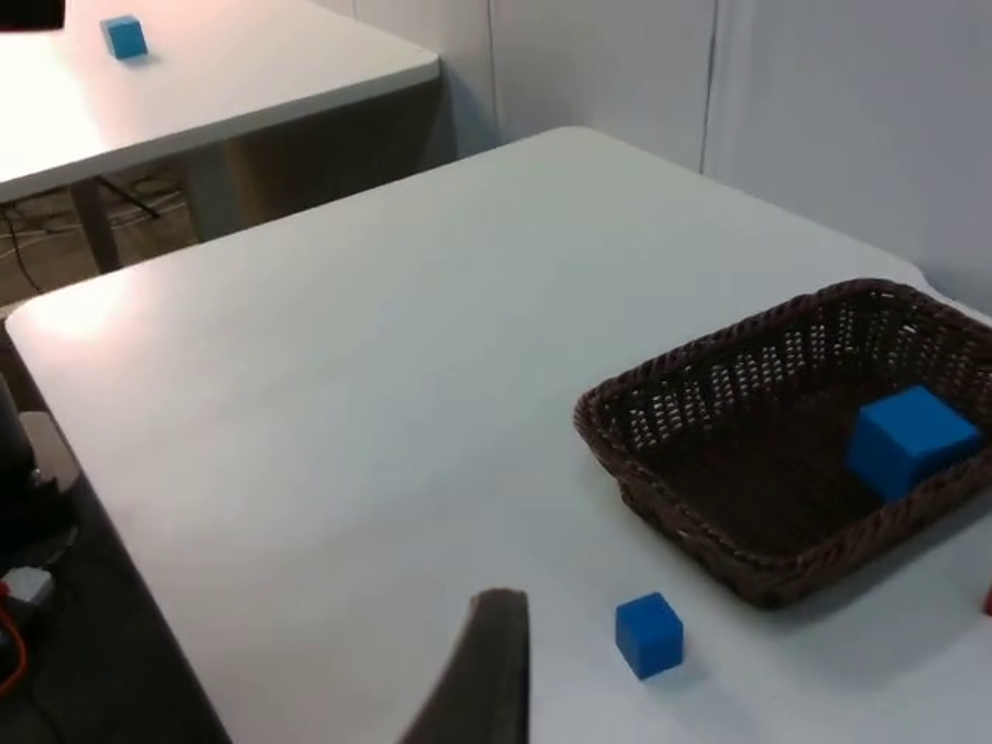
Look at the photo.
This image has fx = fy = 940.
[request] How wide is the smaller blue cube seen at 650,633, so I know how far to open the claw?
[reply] 3.9 cm
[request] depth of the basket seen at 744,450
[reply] 65.3 cm
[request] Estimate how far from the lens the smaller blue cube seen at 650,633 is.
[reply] 51.0 cm
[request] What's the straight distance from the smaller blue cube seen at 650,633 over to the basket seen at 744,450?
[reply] 19.1 cm
